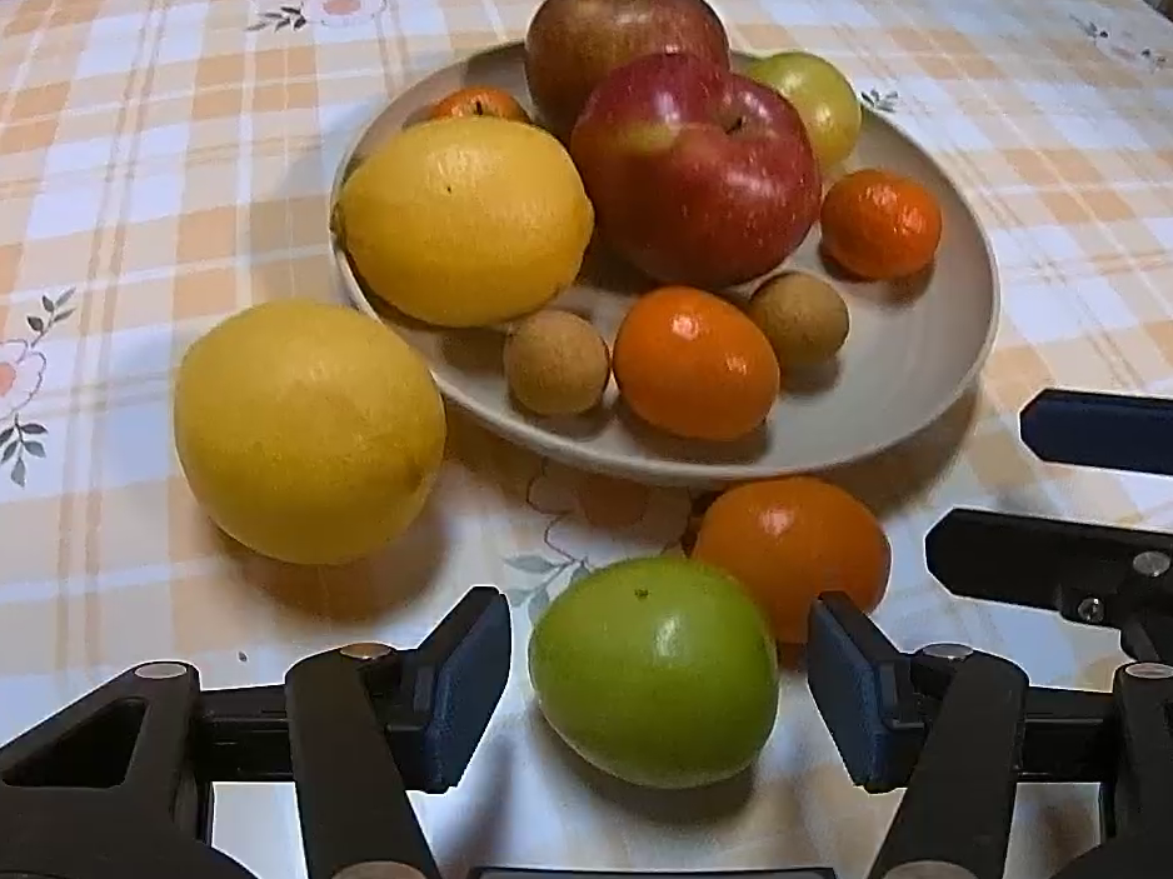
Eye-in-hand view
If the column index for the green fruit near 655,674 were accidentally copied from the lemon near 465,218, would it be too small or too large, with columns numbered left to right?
too small
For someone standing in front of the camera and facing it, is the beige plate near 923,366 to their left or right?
left
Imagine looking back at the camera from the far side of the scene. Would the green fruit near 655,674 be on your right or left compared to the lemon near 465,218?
left
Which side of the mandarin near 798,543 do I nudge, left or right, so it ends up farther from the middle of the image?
left
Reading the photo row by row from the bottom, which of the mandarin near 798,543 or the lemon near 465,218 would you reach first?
the mandarin
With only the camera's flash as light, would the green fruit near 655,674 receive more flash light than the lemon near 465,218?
yes
